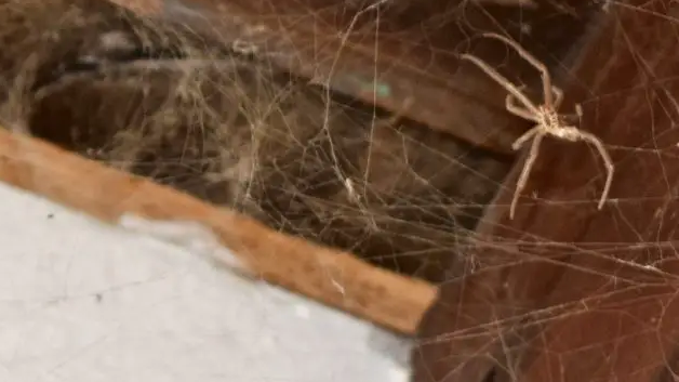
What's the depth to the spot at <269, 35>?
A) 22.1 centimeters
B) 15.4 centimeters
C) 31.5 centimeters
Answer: C
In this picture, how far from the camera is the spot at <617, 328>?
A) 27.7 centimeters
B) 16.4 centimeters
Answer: A
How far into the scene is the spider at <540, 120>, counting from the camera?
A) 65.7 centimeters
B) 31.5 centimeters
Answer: B
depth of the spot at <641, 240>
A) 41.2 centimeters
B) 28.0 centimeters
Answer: B
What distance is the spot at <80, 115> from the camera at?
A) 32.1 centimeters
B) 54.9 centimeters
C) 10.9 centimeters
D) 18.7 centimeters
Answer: A
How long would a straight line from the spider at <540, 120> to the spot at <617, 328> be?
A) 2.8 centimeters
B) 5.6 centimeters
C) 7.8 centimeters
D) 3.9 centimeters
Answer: B
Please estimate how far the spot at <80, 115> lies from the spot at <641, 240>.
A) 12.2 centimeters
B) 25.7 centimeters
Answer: A
